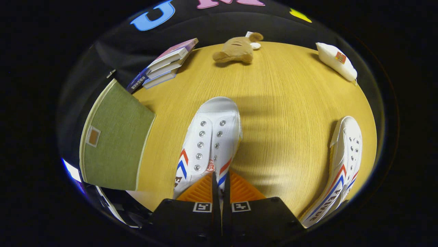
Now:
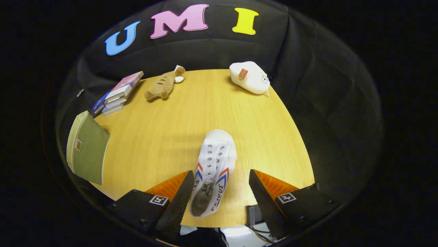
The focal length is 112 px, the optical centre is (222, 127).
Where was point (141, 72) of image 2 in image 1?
[196, 39]
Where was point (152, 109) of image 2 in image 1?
[230, 74]
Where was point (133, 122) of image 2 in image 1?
[199, 93]
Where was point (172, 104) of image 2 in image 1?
[263, 71]
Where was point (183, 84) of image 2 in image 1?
[262, 52]
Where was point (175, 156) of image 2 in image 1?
[298, 153]
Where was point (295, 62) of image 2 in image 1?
out of view
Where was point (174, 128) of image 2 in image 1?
[284, 105]
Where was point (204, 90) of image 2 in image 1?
[296, 62]
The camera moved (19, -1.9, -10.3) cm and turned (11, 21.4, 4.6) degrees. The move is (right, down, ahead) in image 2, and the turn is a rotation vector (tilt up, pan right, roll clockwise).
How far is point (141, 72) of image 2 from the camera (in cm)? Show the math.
Match in image 1: (196, 39)
Lens distortion: too large to triangulate
Depth ~ 47.3 cm
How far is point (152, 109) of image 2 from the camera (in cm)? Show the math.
Match in image 1: (230, 74)
Lens distortion: too large to triangulate
Depth ~ 39.1 cm
